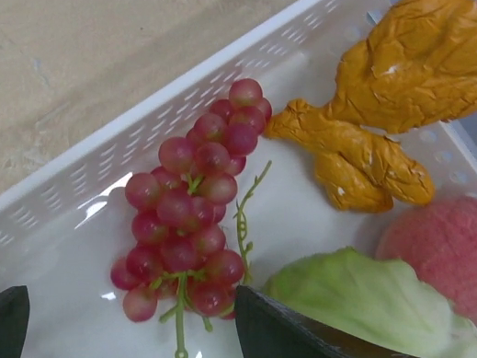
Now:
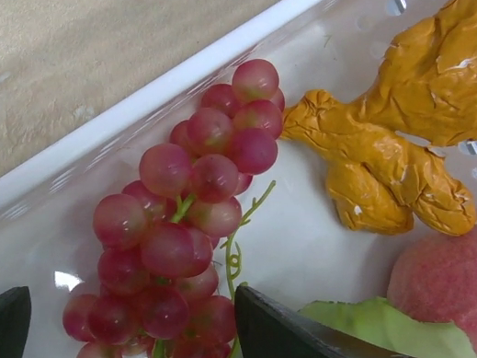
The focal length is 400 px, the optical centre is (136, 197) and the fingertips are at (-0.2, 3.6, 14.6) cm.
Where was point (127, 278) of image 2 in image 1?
[152, 231]
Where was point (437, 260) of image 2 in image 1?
[406, 226]
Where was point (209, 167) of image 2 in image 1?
[207, 151]
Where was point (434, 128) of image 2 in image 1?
[383, 119]
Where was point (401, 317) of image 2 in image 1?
[359, 257]
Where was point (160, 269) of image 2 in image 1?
[169, 219]
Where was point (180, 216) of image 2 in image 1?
[192, 190]
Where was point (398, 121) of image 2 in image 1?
[357, 117]
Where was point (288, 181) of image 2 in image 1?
[284, 172]
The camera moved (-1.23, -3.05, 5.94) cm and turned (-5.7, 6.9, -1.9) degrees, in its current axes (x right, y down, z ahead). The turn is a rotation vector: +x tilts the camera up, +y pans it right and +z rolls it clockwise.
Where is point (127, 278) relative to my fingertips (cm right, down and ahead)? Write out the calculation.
Same point in image 1: (152, 231)
Lens distortion: small
With the camera's turn undone = (152, 231) rotated by (5.7, -6.9, 1.9) degrees = (103, 191)
Disparity in y = 191 - 278 = -87 px
Pixels from centre = 191 - 197 = -6 px
Depth = (focal length × move down - pixels from centre × move ahead) / disparity = (400 × (-3.05) - (-6) × 5.94) / (-87) = (-1220 - (-35.64)) / (-87) = -1184.36 / (-87) = 13.6 cm
Right of the camera = (x - centre x) × depth / focal length = (127 - 136) × 13.6 / 400 = -0.3 cm
Down from the camera = (y - centre y) × depth / focal length = (278 - 197) × 13.6 / 400 = 2.8 cm
From the fingertips = (right, down, depth) - fingertips = (-0.3, 2.8, 13.6) - (-0.2, 3.6, 14.6) = (-0.1, -0.8, -1.0) cm
Would closing now pinch that exact spot? maybe
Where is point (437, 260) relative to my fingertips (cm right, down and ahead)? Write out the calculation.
Same point in image 1: (406, 226)
Lens distortion: small
With the camera's turn undone = (406, 226) rotated by (5.7, -6.9, 1.9) degrees = (340, 193)
Disparity in x = 340 - 437 = -97 px
Pixels from centre = 340 - 136 = 204 px
Depth = (focal length × move right - pixels from centre × move ahead) / disparity = (400 × (-1.23) - 204 × 5.94) / (-97) = (-492 - 1211.76) / (-97) = -1703.76 / (-97) = 17.6 cm
Right of the camera = (x - centre x) × depth / focal length = (437 - 136) × 17.6 / 400 = 13.2 cm
Down from the camera = (y - centre y) × depth / focal length = (260 - 197) × 17.6 / 400 = 2.8 cm
From the fingertips = (right, down, depth) - fingertips = (13.2, 2.8, 17.6) - (-0.2, 3.6, 14.6) = (13.4, -0.8, 3.0) cm
Would closing now pinch that exact spot? no
